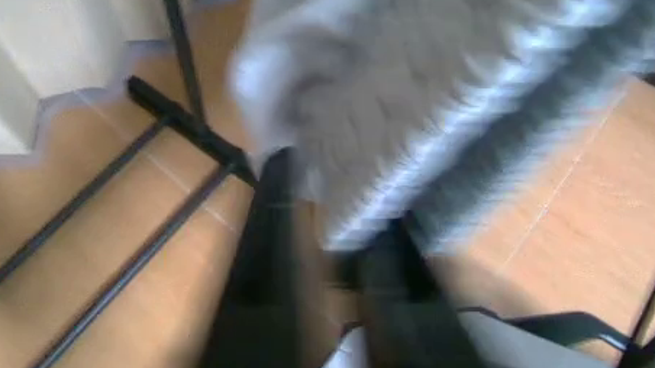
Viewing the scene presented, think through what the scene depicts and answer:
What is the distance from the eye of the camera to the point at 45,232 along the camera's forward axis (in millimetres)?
738

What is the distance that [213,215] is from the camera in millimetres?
801

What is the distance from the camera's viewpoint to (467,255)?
801mm

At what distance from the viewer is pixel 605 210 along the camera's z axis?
2.776ft

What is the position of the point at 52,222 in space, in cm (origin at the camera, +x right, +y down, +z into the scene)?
(-46.4, 6.5, 74.7)

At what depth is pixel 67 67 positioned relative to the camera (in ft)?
2.548

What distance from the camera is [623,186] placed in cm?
87.2

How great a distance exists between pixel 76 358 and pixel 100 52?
1.689 ft

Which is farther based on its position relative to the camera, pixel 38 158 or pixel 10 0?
pixel 38 158

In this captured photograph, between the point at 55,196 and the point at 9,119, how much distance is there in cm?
14.7

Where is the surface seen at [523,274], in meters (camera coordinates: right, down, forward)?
(0.312, 0.145, 0.780)

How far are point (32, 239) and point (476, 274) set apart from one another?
0.730 m

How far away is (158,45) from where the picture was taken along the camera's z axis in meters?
0.908

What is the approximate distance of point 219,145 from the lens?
2.704 feet

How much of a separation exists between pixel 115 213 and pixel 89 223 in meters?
0.046

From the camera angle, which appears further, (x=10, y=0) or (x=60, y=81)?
(x=60, y=81)

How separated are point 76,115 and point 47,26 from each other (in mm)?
189

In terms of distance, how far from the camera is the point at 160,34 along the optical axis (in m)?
0.901

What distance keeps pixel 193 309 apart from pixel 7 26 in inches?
20.69

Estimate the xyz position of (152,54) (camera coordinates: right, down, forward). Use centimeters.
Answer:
(-34.9, -26.0, 90.3)
